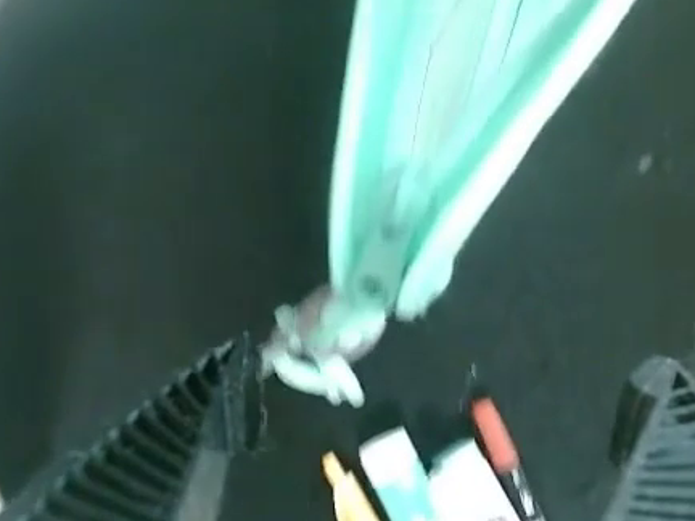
Point (57, 483) is at a depth of 0.090 m.
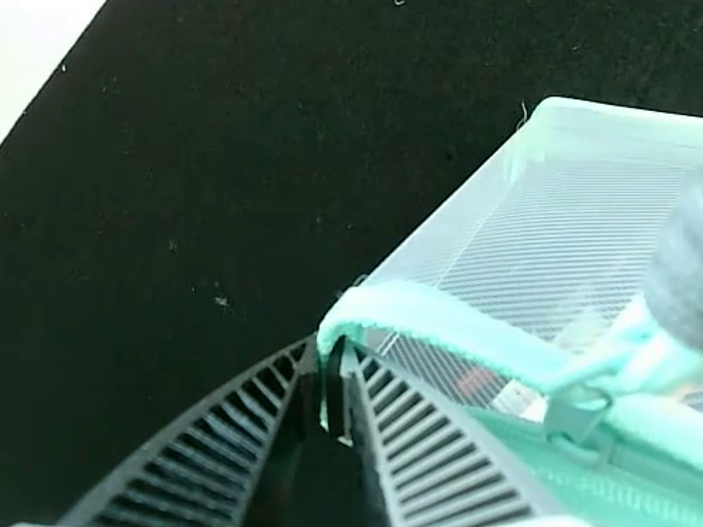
Point (156, 115) is at a depth of 0.351 m.
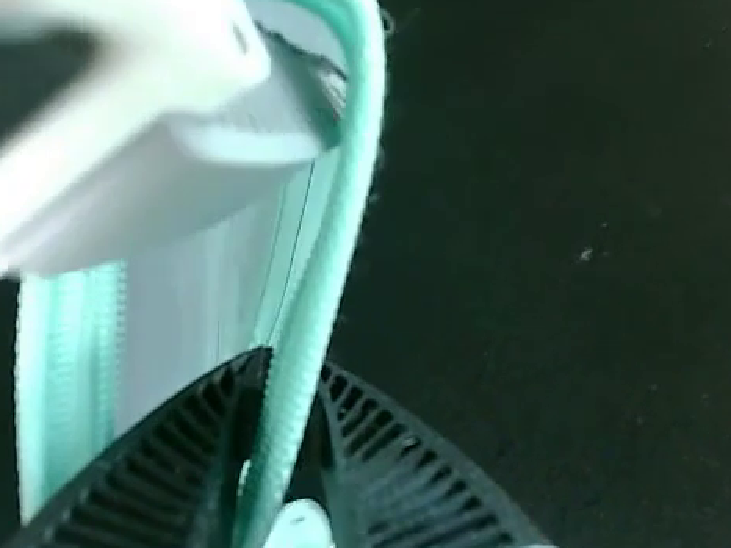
Point (640, 320) is at a depth of 0.366 m.
